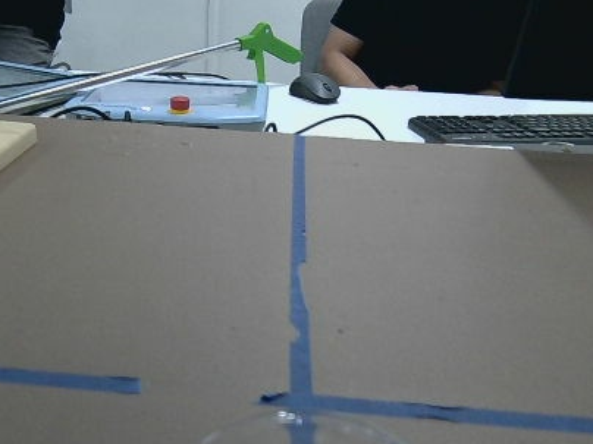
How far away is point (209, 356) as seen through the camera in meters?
0.32

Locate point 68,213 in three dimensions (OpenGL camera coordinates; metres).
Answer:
(-0.156, 0.006, -0.454)

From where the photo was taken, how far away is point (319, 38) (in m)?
1.75

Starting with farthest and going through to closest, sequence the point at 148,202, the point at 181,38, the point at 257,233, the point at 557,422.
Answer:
the point at 181,38 → the point at 148,202 → the point at 257,233 → the point at 557,422

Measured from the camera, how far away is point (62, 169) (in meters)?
0.53

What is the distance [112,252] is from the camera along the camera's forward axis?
407 millimetres

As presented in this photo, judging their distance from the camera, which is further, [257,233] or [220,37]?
[220,37]

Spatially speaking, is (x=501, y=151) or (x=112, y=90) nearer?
(x=501, y=151)

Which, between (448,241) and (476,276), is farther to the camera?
(448,241)

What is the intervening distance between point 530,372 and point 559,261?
13.8cm

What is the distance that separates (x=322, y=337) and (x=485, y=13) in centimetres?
134.8

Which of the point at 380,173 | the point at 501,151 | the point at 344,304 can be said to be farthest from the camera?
the point at 501,151

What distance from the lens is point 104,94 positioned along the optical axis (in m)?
1.03

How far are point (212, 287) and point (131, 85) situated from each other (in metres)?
0.79

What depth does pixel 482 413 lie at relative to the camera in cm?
30.4

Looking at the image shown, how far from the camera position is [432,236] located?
471 mm

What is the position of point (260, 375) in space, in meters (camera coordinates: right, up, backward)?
(-0.017, -0.071, -0.312)

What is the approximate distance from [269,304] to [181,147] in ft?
0.89

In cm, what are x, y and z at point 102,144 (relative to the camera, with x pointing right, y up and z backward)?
(-17.3, 6.9, -59.1)

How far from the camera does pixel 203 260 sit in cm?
41.0

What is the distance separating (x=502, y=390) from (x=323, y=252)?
5.80 inches

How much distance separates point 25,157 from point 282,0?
202.5cm

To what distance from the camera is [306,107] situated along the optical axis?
3.837ft
